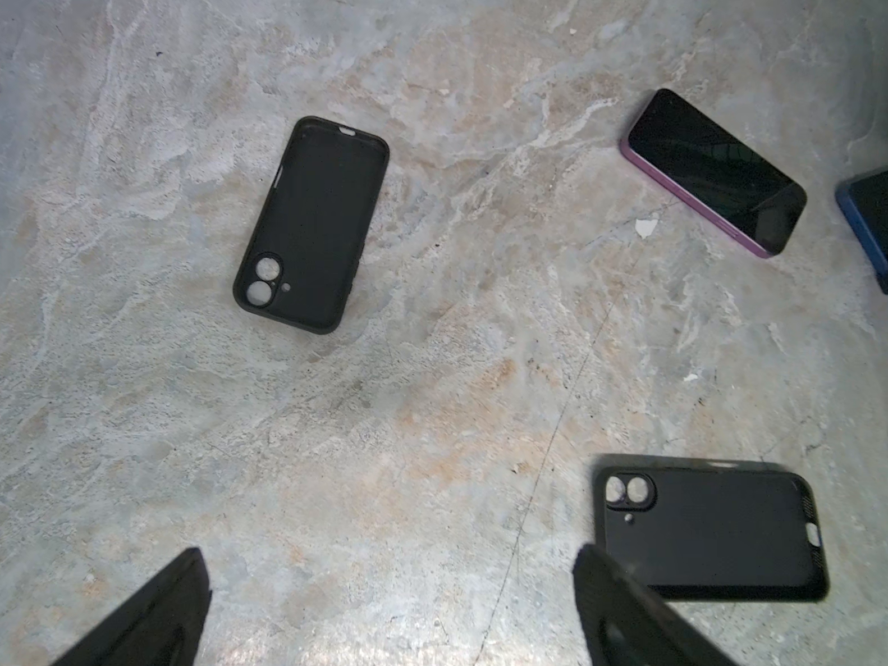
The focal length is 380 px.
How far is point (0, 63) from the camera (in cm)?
28.6
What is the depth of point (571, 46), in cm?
32.9
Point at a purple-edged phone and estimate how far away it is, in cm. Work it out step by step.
Location: (674, 144)
Opposite edges: (639, 117), (792, 231)
Apparent size = √((792 - 639)² + (231 - 117)²) = 191 px
Physical size ≈ 14.5 cm
Depth = focal length × physical size / apparent size = 380 × 14.5 / 191 = 28.8 cm
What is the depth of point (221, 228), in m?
0.27
